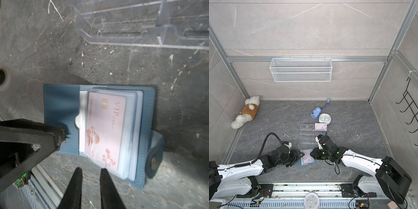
Input: If I'm looking through this camera, how far away is the open holder near 60,104?
Output: 180mm
Input: Could you estimate how far the point at 131,42 is from the camera?
Output: 142mm
Input: Tell which is farther away: the point at 40,103 or the pink card near 105,127.
Output: the point at 40,103
